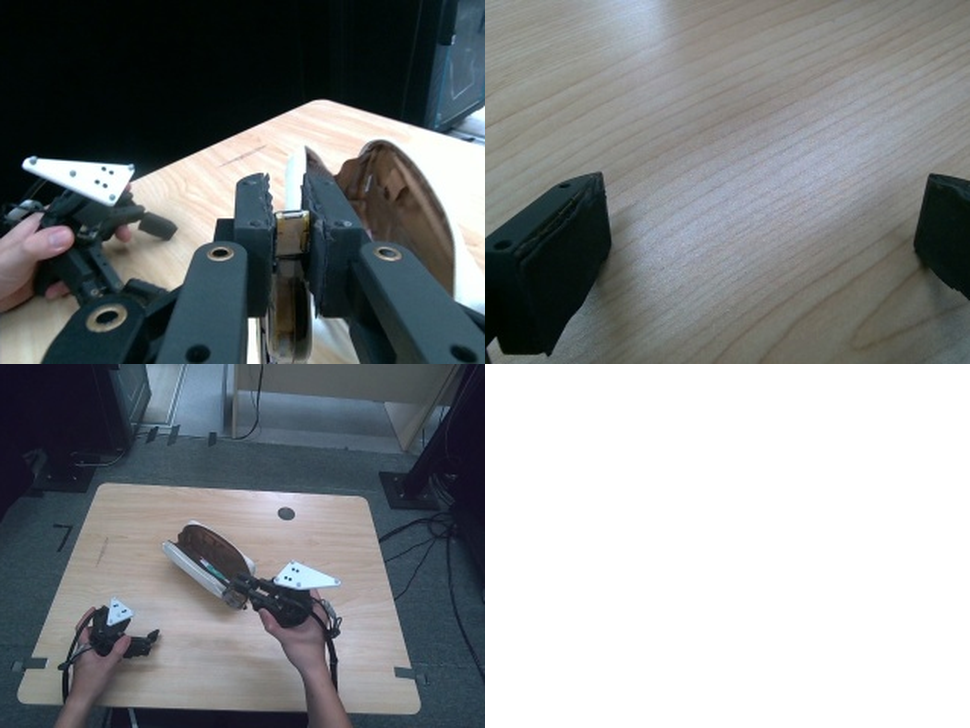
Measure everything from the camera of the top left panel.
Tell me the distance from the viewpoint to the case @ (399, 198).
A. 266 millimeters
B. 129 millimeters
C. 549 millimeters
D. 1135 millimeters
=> A
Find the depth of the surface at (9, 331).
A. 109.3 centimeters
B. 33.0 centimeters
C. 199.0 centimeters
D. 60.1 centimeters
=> B
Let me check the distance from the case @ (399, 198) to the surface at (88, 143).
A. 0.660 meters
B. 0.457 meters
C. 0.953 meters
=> C
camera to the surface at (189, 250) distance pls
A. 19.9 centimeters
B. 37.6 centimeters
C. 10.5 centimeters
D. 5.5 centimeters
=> B
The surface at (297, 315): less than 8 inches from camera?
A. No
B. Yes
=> B
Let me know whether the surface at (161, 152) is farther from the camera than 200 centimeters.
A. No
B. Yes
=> A
